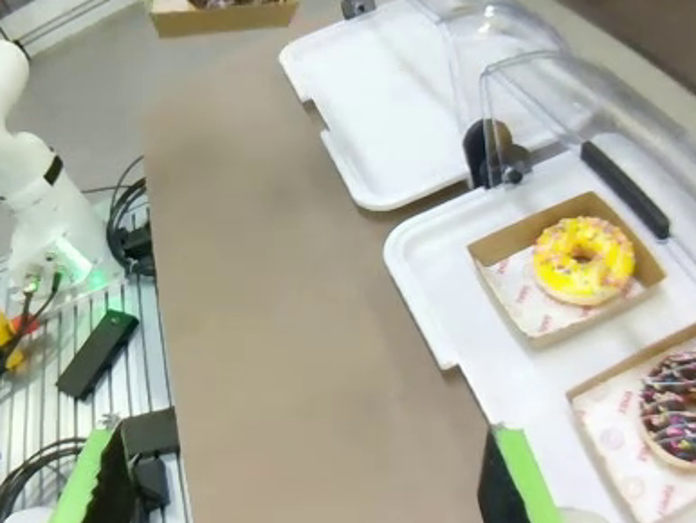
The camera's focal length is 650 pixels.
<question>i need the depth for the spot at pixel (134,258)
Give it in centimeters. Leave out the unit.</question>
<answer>102</answer>
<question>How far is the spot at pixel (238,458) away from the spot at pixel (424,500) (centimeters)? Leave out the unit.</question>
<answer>18</answer>
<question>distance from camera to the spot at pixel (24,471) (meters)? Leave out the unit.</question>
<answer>0.75</answer>
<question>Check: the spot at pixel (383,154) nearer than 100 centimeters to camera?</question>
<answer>Yes</answer>
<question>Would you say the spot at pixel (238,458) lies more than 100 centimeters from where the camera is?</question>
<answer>No</answer>
